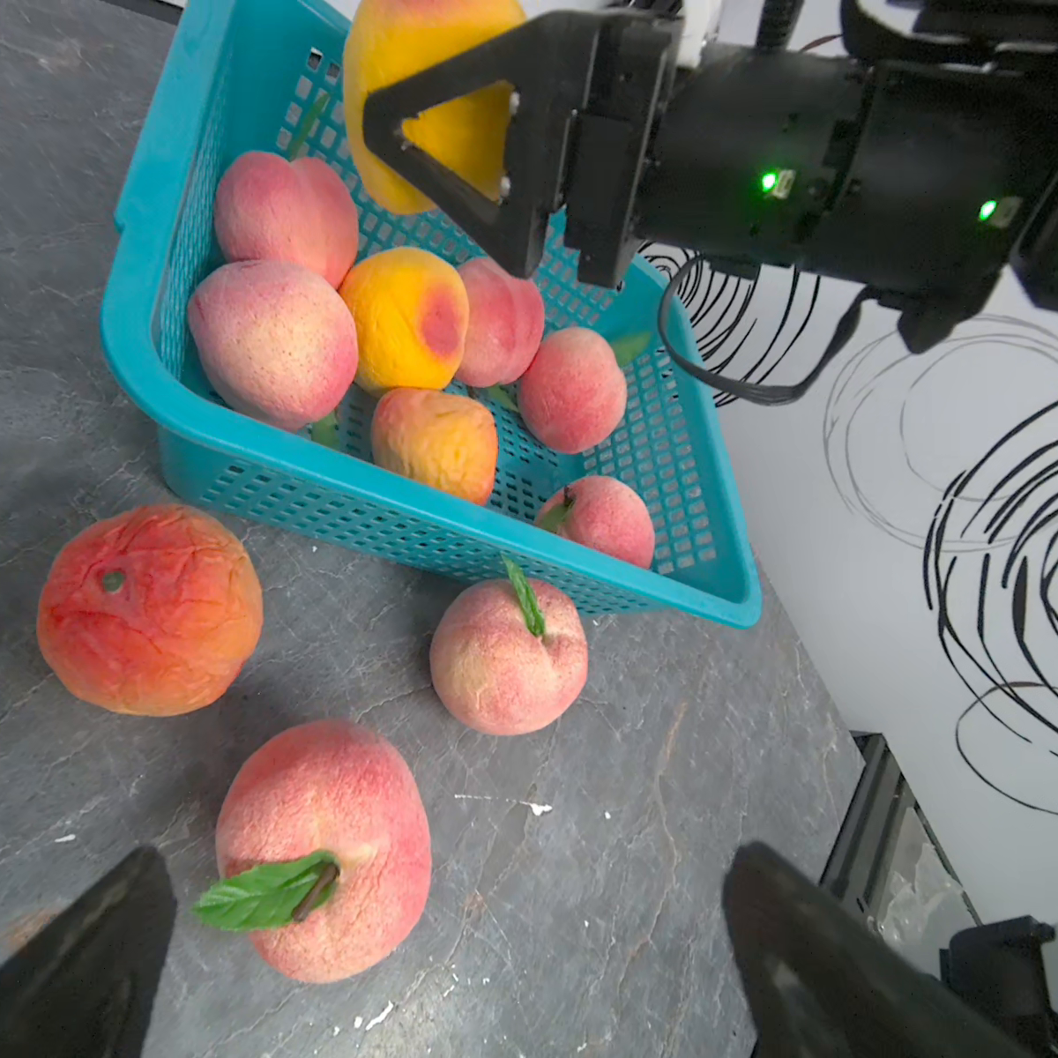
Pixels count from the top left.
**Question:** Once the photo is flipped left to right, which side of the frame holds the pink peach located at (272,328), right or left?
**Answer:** Right

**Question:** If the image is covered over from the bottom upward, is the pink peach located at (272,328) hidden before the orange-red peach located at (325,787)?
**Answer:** No

